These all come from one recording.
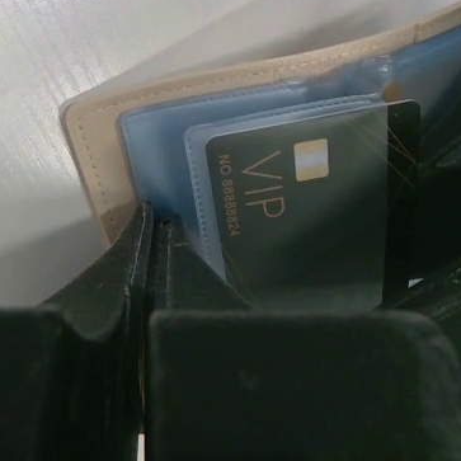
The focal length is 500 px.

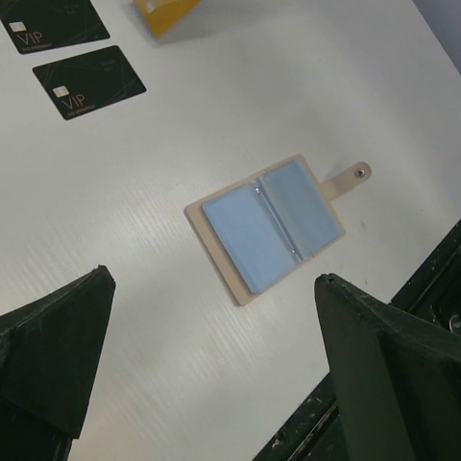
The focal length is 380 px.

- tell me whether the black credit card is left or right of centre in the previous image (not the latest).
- Right.
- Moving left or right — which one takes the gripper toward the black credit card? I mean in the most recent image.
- Left.
